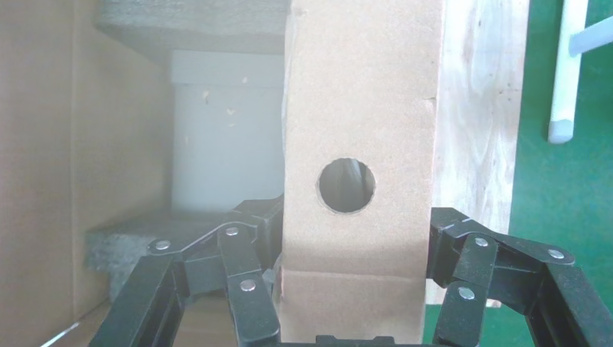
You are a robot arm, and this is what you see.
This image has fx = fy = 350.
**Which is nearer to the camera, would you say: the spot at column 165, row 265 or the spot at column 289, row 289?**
spot at column 165, row 265

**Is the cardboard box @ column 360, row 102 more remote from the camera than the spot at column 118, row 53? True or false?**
False.

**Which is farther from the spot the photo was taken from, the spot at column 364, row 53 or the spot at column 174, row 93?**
spot at column 174, row 93

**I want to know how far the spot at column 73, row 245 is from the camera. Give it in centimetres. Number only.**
36.1

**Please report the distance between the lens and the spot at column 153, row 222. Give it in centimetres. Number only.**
43.2

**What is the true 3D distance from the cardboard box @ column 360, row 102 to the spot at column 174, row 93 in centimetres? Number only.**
41.2

